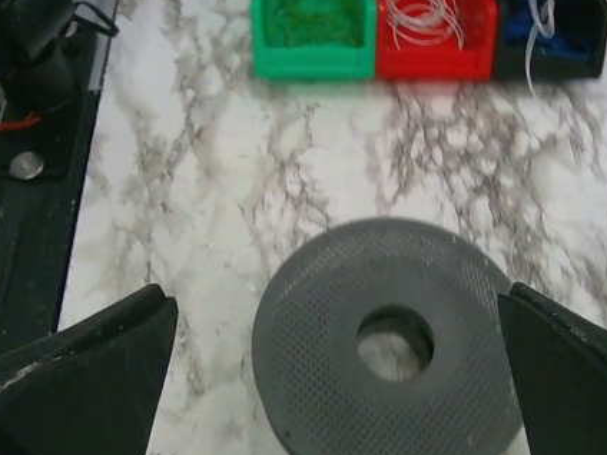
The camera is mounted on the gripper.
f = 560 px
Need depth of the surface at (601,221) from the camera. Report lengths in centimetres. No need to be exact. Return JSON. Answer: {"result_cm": 51}
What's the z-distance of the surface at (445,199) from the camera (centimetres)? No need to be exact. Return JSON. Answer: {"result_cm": 52}
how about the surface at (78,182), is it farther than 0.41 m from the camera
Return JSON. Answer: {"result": true}
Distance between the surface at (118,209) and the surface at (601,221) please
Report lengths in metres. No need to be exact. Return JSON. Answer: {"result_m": 0.45}
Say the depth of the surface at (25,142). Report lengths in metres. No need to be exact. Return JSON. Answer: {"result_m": 0.55}
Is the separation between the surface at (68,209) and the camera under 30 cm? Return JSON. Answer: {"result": false}
